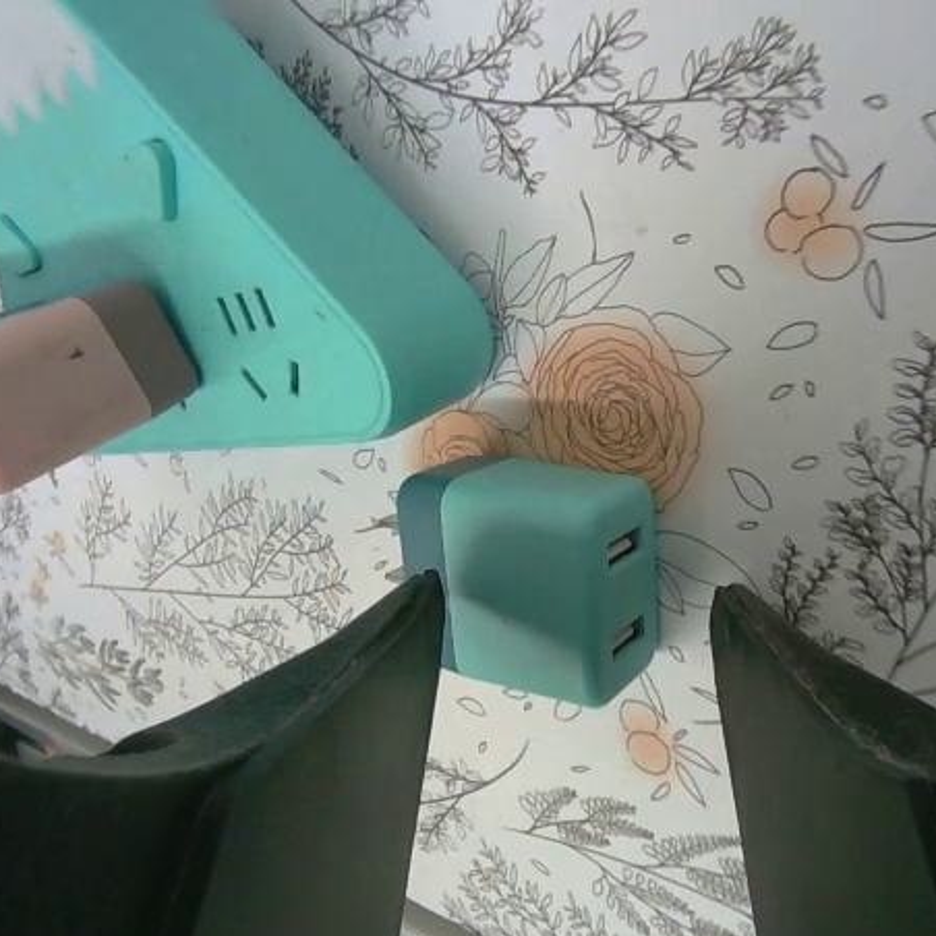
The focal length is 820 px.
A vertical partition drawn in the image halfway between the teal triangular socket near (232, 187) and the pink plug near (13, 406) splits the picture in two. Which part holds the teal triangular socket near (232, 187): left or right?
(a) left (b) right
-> (b) right
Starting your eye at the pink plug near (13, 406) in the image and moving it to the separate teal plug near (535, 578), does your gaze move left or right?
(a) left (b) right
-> (b) right
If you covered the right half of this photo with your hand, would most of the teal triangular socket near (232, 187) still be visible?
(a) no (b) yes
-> (b) yes
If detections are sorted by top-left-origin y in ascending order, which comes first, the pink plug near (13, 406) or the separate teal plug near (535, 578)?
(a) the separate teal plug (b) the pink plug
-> (b) the pink plug
